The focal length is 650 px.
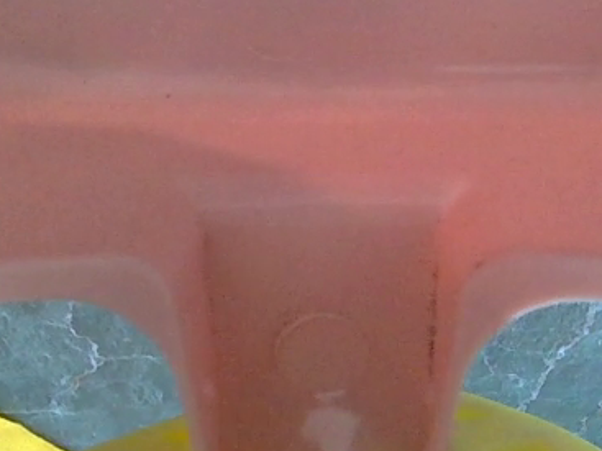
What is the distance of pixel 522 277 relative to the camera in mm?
53

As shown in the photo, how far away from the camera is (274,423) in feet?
0.224

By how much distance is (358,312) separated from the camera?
6.2cm

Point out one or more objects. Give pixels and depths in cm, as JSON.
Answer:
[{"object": "pink dustpan", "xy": [320, 112], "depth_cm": 7.0}]

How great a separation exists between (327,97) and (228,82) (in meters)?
0.012

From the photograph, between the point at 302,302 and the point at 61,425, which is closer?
the point at 302,302

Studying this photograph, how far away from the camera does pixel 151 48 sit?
7.4cm

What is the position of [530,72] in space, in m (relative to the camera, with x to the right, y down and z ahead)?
(0.027, -0.018, 0.073)

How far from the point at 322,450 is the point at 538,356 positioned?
0.105m

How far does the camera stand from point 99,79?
0.074 m

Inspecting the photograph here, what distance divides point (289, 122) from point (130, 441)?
0.040 metres

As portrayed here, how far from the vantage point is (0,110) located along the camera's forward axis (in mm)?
70

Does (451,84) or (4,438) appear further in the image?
(4,438)

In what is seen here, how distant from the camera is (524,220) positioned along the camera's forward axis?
0.188ft

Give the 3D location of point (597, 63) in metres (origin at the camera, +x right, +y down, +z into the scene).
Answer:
(0.034, -0.019, 0.073)

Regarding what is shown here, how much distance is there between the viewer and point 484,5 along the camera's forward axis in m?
0.071

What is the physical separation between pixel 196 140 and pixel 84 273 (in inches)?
0.75
